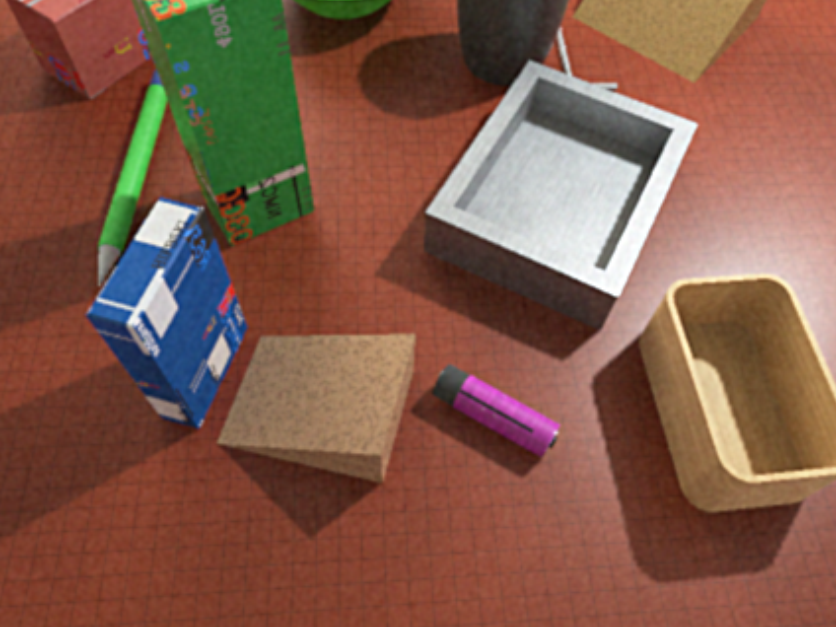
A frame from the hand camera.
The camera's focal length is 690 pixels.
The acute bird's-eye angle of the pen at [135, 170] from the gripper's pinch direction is 89°.
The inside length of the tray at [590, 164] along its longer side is 0.094m.
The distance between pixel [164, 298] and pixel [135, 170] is 0.135m.
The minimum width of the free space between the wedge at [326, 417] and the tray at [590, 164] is 0.057m.
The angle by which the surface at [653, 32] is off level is 38°.
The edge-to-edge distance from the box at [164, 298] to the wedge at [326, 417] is 0.007m.
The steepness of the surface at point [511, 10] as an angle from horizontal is 89°.
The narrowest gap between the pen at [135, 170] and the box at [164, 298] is 0.050m.
